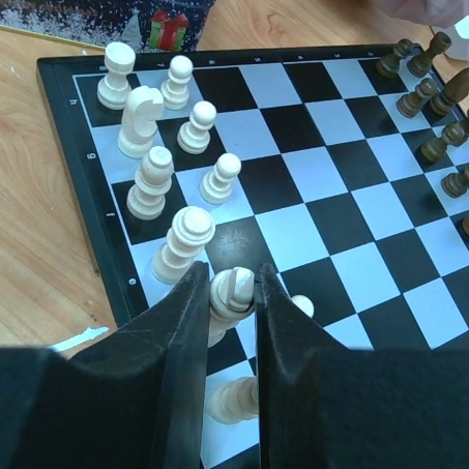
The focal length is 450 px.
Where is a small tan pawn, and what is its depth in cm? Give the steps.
Pixel: (409, 104)
Opposite edges: (401, 113), (433, 81)
Size in the image = √((433 − 401)² + (113 − 81)²) = 45 px
Actual size ≈ 2.8 cm
Distance from the camera = focal length × actual size ÷ size in the image = 450 × 2.8 ÷ 45 = 28.0 cm
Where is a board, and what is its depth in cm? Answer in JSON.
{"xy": [339, 212], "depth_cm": 24.6}
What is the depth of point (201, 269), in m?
0.136
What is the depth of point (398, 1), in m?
0.321
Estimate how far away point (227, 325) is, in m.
0.143
